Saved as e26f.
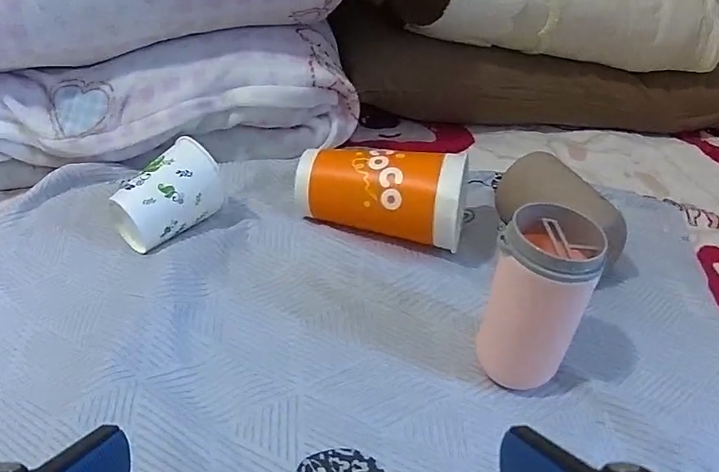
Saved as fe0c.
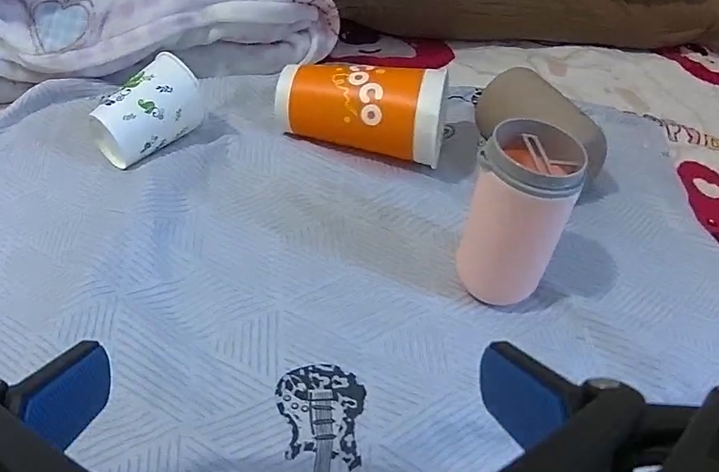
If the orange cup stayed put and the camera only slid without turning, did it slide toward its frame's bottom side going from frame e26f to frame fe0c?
yes
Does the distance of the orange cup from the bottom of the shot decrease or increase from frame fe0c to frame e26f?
decrease
